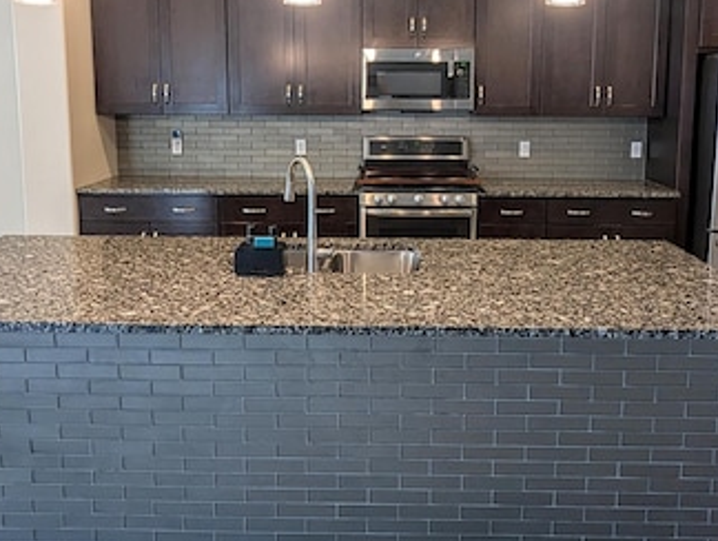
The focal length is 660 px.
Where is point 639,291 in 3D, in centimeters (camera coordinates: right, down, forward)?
(87, 6, 201)

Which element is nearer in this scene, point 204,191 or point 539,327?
point 539,327

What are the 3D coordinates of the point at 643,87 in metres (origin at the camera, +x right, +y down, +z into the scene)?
(1.90, -1.22, 4.13)

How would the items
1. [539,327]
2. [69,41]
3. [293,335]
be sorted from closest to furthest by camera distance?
[539,327], [293,335], [69,41]

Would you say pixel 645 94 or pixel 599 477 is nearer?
pixel 599 477

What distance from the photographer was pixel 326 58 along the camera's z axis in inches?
166

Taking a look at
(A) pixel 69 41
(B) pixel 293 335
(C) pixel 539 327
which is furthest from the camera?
(A) pixel 69 41

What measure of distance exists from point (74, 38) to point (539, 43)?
9.82ft

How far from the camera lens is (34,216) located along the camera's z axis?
4.23 meters

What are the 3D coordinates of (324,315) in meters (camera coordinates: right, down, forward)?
(-0.09, 0.11, 1.84)

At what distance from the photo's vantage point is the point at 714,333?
168 centimetres

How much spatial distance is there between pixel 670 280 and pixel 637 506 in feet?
2.35

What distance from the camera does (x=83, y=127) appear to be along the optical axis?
4225 mm

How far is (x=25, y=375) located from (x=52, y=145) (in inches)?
93.8

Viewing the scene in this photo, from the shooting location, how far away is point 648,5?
13.1 ft

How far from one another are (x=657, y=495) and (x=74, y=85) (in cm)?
381

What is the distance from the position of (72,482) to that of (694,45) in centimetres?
393

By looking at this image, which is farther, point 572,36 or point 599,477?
point 572,36

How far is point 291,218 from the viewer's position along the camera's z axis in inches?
166

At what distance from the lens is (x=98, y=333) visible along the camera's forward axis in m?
2.09

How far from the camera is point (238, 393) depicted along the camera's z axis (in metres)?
2.13

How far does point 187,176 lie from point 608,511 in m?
3.52

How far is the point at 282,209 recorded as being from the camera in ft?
13.8
